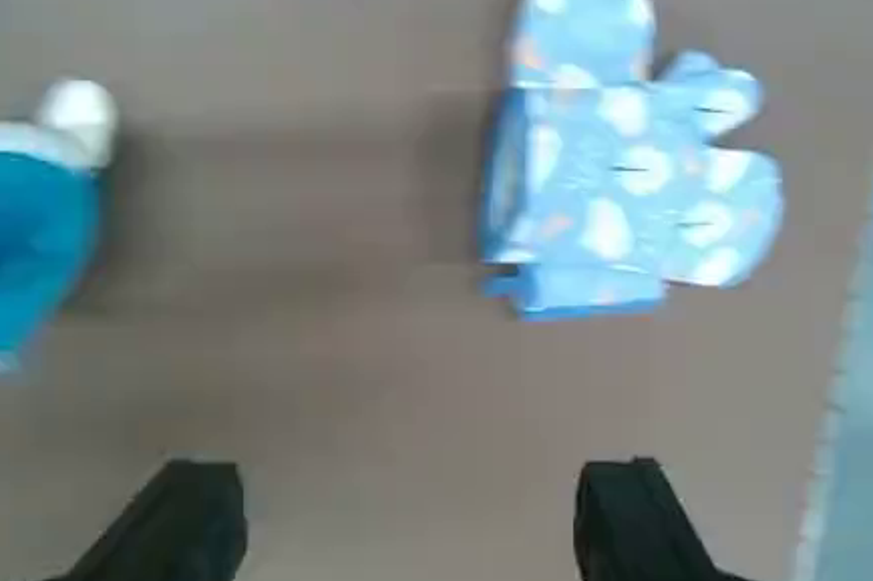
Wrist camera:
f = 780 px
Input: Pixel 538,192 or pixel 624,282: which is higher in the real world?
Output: Pixel 538,192.
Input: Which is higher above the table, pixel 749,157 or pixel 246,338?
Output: Pixel 749,157.
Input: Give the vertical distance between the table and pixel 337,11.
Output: 0.000 meters.
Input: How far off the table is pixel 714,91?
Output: 0.031 meters.
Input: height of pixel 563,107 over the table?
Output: 0.023 meters.
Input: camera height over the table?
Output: 0.535 meters.
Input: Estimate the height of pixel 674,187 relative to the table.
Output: 0.034 meters.
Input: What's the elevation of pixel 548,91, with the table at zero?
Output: 0.021 meters.
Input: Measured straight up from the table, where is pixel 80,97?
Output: 0.023 meters.
